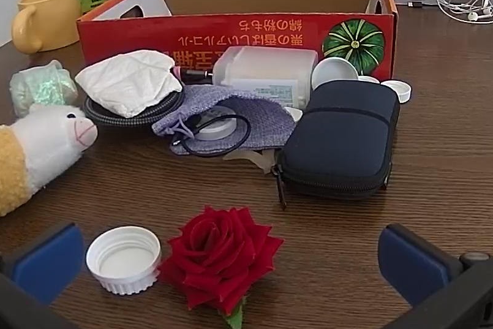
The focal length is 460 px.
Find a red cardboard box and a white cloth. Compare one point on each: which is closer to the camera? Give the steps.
Red cardboard box: pixel (182, 24), depth ≈ 43.8 cm
White cloth: pixel (134, 82), depth ≈ 38.4 cm
Compare the depths: 38.4 < 43.8
Closer: white cloth
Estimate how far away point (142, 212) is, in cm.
29.3
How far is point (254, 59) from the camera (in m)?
0.40
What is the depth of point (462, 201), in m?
0.27
